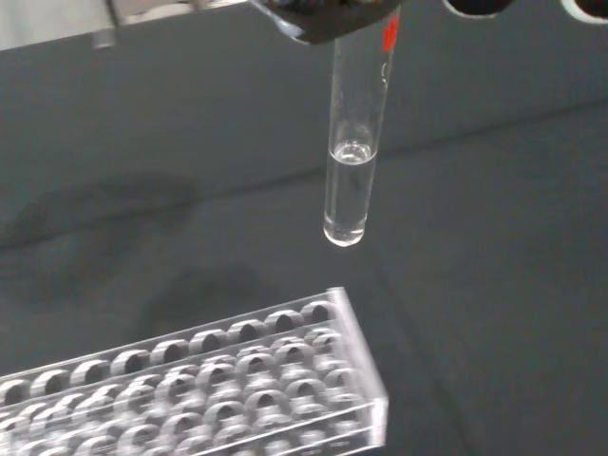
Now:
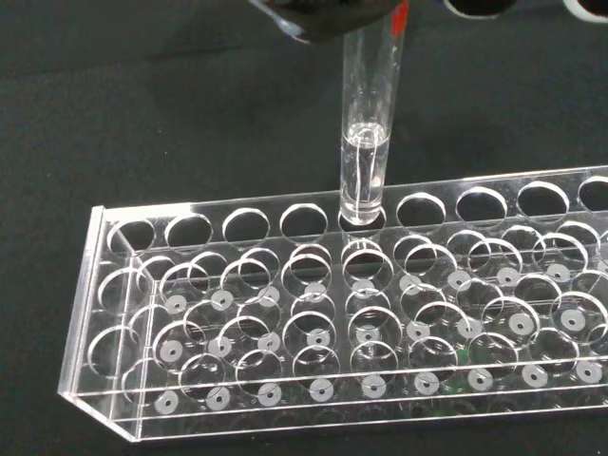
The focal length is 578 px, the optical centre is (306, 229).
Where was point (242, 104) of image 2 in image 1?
[64, 280]
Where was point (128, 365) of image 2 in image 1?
out of view
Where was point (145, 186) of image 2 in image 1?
out of view
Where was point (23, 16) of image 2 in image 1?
out of view
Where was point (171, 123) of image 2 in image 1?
[6, 303]
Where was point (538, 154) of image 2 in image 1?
[281, 284]
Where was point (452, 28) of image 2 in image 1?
[222, 197]
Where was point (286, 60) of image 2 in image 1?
[98, 238]
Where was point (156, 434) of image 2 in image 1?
out of view
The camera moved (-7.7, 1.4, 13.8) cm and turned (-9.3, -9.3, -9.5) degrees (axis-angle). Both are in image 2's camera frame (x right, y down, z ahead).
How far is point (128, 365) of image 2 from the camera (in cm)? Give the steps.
In image 1: out of view, so can't triangulate
Depth by eye ≈ 24.9 cm
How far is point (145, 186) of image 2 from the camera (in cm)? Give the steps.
In image 1: out of view, so can't triangulate
Depth by eye ≈ 34.1 cm
